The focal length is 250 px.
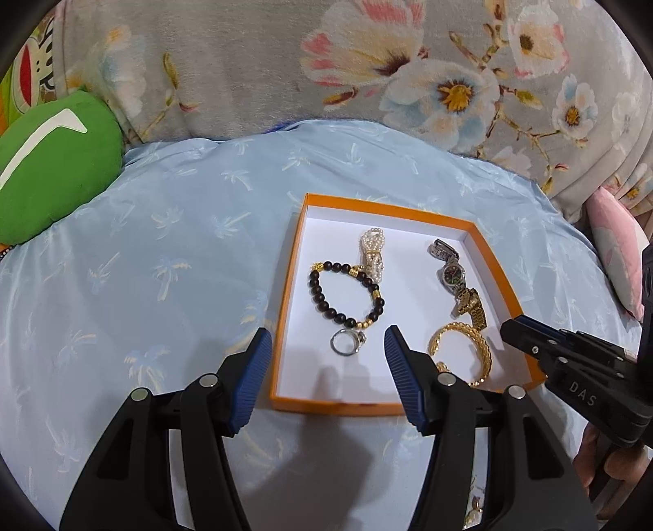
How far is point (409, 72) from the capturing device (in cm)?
29.2

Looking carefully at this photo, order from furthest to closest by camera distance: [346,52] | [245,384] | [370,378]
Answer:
1. [346,52]
2. [370,378]
3. [245,384]

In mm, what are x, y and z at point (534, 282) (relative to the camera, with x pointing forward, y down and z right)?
(249, 23, 277)

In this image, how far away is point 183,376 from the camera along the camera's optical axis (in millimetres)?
135

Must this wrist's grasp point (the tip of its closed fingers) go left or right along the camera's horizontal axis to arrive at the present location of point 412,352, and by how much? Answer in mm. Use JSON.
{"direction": "right", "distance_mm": 34}

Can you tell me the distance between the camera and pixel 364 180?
1.049ft

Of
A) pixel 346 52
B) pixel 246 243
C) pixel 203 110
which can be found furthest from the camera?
pixel 203 110

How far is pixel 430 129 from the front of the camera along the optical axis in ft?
1.226

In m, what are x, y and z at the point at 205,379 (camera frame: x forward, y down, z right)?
(0.072, 0.039, -0.042)

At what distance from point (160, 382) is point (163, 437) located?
0.097 m

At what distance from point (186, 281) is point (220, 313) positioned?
0.157ft

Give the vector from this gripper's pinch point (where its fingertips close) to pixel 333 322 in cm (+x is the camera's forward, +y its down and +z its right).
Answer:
(5.5, 0.8, 0.5)

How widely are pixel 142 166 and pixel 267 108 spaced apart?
0.225 m

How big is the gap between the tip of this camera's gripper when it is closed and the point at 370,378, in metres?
0.058

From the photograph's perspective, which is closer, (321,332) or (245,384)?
(245,384)

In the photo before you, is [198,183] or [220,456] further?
[198,183]

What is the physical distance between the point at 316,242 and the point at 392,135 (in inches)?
10.18

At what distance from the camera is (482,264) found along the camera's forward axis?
24.2 centimetres

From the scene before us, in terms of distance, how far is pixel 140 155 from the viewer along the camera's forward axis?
1.089 feet

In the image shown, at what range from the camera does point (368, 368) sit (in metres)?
0.162

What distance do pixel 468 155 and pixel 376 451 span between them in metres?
0.518

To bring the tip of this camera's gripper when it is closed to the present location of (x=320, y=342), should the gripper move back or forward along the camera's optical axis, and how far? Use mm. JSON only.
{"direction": "forward", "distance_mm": 42}

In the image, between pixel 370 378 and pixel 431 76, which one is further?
pixel 431 76

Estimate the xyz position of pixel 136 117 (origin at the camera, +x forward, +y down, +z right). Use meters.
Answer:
(0.300, -0.270, -0.348)

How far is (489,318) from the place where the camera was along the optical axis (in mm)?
204

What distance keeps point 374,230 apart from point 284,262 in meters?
0.099

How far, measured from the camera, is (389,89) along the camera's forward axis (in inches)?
12.67
